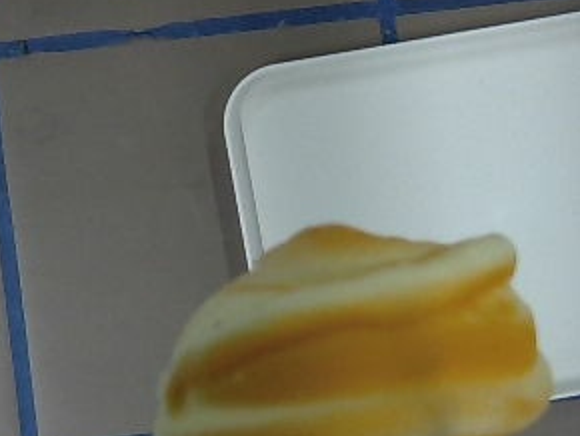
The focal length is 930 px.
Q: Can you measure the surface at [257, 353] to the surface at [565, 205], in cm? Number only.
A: 46.0
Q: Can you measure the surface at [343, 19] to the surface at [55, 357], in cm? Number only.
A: 26.2
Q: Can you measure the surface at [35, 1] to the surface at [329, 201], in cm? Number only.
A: 20.8
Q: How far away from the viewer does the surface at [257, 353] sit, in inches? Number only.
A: 5.0
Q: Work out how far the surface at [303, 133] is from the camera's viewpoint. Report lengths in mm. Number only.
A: 547
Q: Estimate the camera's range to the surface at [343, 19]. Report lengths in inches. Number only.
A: 21.6
